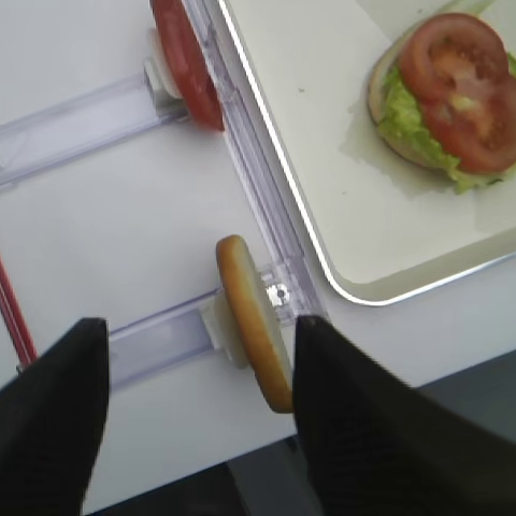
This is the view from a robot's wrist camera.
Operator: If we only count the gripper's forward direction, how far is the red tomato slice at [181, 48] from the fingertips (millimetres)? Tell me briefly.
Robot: Still 172 millimetres.
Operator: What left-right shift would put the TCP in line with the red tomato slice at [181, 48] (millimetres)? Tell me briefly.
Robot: Best guess: 8 millimetres to the left.
